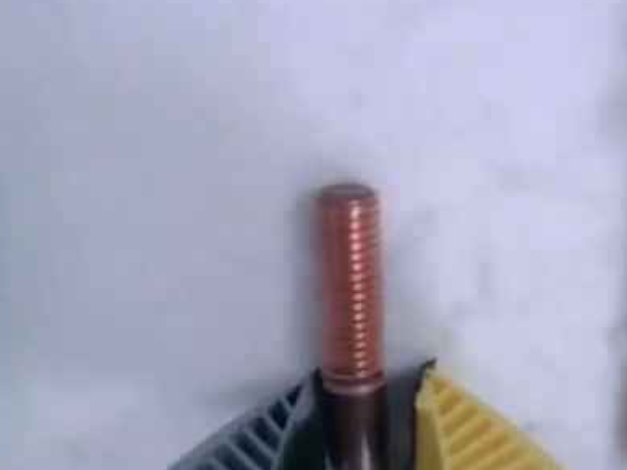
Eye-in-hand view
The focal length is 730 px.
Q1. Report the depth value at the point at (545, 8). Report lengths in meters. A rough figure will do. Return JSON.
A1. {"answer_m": 0.10}

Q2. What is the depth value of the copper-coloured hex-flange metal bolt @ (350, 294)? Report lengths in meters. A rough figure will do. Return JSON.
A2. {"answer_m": 0.11}

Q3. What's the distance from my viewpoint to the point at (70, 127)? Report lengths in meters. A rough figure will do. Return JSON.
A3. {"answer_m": 0.11}

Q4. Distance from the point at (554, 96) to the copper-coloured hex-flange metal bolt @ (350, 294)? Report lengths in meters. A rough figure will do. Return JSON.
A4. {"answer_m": 0.04}

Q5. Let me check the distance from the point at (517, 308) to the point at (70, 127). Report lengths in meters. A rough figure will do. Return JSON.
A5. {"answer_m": 0.07}

